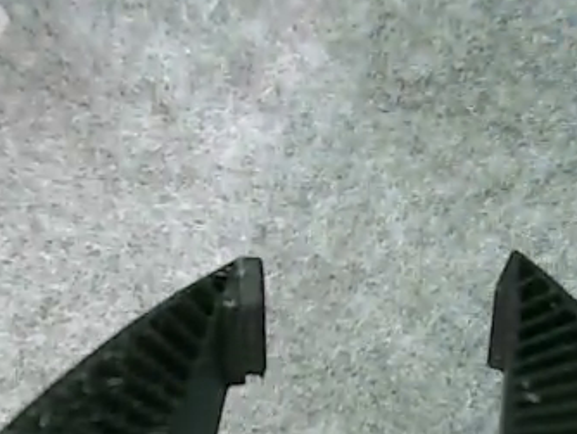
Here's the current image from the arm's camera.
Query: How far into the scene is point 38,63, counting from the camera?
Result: Estimated at 16.3 cm.
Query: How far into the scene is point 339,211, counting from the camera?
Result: Estimated at 17.4 cm.
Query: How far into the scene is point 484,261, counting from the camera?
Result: Estimated at 18.0 cm.
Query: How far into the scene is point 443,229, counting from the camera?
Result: Estimated at 17.7 cm.
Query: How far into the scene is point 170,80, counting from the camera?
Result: Estimated at 16.3 cm.
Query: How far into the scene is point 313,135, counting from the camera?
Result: Estimated at 16.7 cm.
